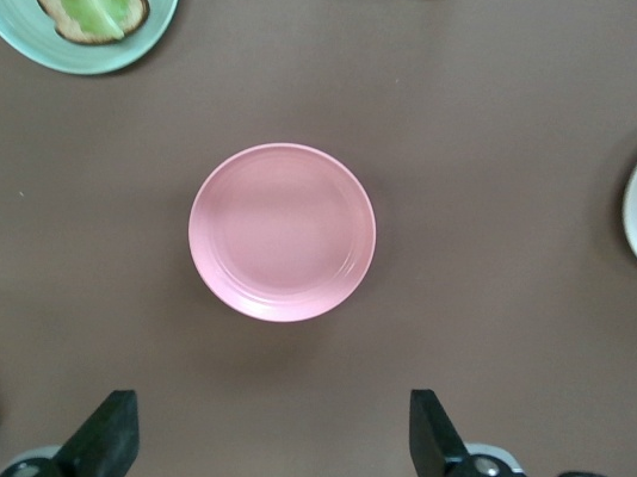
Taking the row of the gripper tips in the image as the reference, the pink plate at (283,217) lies above it.
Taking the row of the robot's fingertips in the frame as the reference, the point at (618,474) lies below it.
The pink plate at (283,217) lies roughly 0.35 meters from the fingertips.
